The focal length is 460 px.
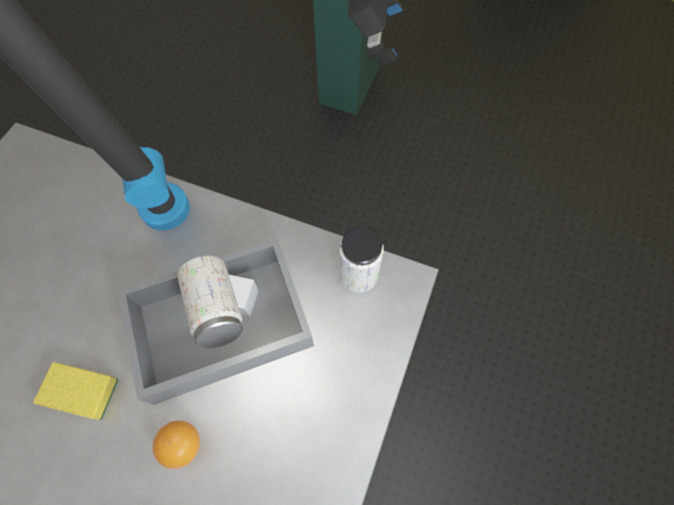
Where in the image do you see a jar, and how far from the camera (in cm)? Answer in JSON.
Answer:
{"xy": [360, 258], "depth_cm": 77.4}

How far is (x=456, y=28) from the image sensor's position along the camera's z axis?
8.172 feet

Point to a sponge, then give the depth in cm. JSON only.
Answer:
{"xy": [76, 390], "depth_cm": 79.4}

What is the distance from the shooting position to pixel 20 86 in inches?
91.67

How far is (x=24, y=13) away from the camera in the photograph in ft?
1.798

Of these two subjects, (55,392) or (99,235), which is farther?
(99,235)

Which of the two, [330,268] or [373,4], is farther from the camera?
[330,268]

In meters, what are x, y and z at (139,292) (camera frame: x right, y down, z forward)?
(-0.357, 0.072, 0.835)

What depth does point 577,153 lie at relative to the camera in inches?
84.54

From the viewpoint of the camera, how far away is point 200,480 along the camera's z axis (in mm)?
767

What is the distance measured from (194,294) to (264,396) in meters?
0.227

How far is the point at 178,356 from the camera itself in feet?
2.786

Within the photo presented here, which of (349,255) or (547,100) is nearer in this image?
(349,255)

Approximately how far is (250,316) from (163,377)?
18.7 centimetres

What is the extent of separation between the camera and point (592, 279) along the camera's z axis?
1.889 meters

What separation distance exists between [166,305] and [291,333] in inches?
9.78

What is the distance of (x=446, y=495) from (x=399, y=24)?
226.1 cm

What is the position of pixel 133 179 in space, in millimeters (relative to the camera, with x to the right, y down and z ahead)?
(-361, -129, 820)

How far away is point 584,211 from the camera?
2.019m
